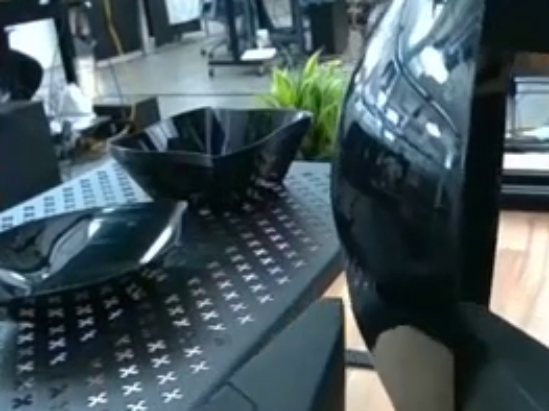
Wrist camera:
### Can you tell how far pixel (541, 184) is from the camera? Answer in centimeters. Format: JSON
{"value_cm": 70.4}

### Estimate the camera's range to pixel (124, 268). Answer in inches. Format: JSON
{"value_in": 13.3}

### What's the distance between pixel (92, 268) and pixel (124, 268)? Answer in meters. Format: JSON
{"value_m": 0.016}

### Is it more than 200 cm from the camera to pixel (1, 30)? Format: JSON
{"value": true}

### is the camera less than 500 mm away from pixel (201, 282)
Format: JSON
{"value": true}

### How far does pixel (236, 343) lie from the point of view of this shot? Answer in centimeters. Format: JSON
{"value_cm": 28.8}

